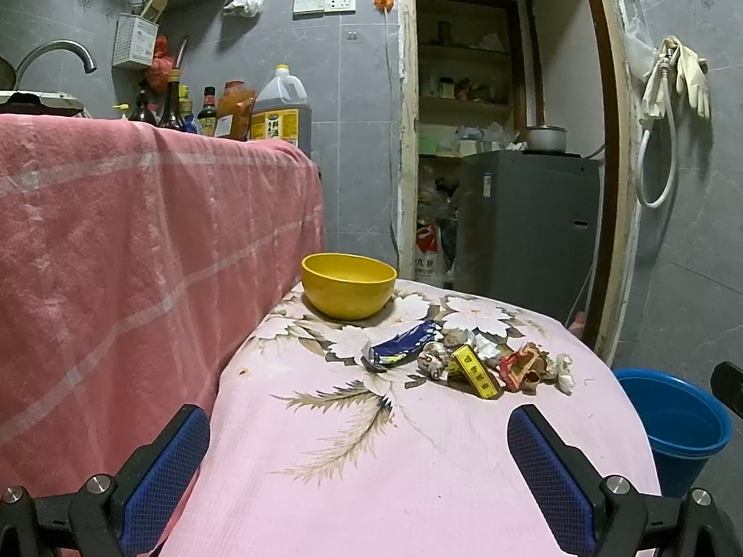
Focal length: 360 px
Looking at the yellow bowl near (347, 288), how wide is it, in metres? 0.120m.
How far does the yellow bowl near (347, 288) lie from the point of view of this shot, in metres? 0.449m.
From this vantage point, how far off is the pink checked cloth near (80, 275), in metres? 0.150m.
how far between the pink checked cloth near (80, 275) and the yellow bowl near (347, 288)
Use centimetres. 33.0cm.
